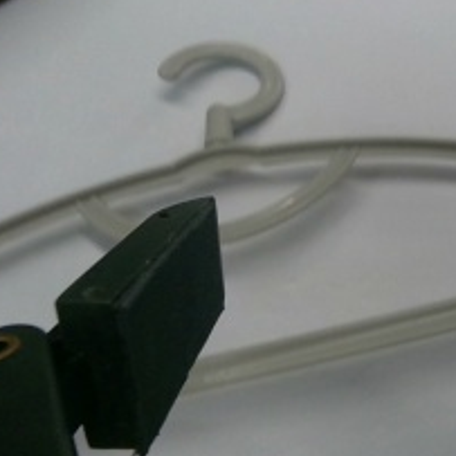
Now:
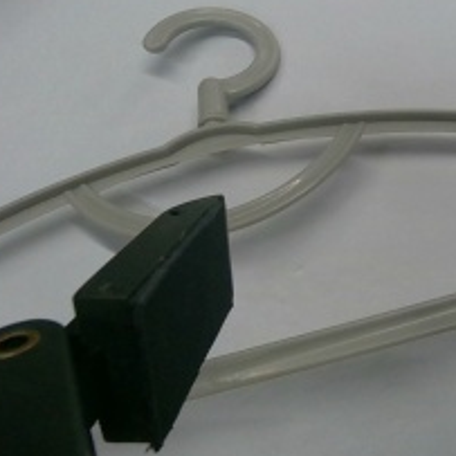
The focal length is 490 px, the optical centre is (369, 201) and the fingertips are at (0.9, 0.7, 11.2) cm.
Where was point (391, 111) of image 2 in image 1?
[384, 139]
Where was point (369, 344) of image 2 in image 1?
[353, 351]
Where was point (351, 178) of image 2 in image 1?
[344, 200]
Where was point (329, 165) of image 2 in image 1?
[323, 185]
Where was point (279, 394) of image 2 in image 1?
[265, 398]
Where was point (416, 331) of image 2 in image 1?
[400, 335]
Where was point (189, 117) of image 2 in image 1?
[196, 140]
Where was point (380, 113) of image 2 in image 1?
[375, 139]
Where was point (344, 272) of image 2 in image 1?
[333, 286]
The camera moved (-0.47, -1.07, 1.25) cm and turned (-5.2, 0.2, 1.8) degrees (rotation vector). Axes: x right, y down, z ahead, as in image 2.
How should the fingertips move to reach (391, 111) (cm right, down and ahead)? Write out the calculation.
Match in image 1: (384, 139)
Lens distortion: small
Without the rotation = (384, 139) rotated by (5.2, -0.2, -1.8) degrees = (380, 93)
Disparity in y = 93 - 111 = -18 px
Pixels from centre = 93 - 201 = -108 px
Depth = (focal length * move down - pixels from centre * move ahead) / disparity = (490 * (-1.07) - (-108) * 1.25) / (-18) = (-524.3 - (-135)) / (-18) = -389.3 / (-18) = 21.6 cm
Right of the camera = (x - centre x) * depth / focal length = (391 - 369) * 21.6 / 490 = 1.0 cm
Down from the camera = (y - centre y) * depth / focal length = (111 - 201) * 21.6 / 490 = -4.0 cm
From the fingertips = (right, down, depth) - fingertips = (1.0, -4.0, 21.6) - (0.9, 0.7, 11.2) = (0.1, -4.7, 10.4) cm
Would closing now pinch that exact spot? no
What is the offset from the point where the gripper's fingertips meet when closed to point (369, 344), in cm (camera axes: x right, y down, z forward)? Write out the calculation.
Match in image 1: (353, 351)
Lens distortion: small
Without the rotation = (353, 351) rotated by (5.2, -0.2, -1.8) degrees = (356, 304)
Disparity in y = 304 - 344 = -40 px
Pixels from centre = 304 - 201 = 103 px
Depth = (focal length * move down - pixels from centre * move ahead) / disparity = (490 * (-1.07) - 103 * 1.25) / (-40) = (-524.3 - 128.75) / (-40) = -653.05 / (-40) = 16.3 cm
Right of the camera = (x - centre x) * depth / focal length = (369 - 369) * 16.3 / 490 = 0.0 cm
Down from the camera = (y - centre y) * depth / focal length = (344 - 201) * 16.3 / 490 = 4.8 cm
From the fingertips = (right, down, depth) - fingertips = (0.0, 4.8, 16.3) - (0.9, 0.7, 11.2) = (-0.9, 4.1, 5.1) cm
Would closing now pinch that exact spot? no
